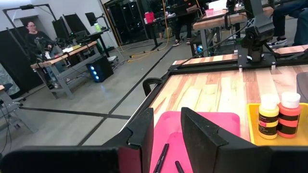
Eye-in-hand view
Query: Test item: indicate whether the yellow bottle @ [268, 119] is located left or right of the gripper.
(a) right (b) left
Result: a
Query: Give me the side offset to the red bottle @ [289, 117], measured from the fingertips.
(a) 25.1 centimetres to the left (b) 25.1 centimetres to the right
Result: b
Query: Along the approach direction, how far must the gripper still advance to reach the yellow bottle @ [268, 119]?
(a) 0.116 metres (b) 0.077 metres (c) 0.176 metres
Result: c
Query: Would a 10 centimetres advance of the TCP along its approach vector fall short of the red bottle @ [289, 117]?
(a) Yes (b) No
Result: a
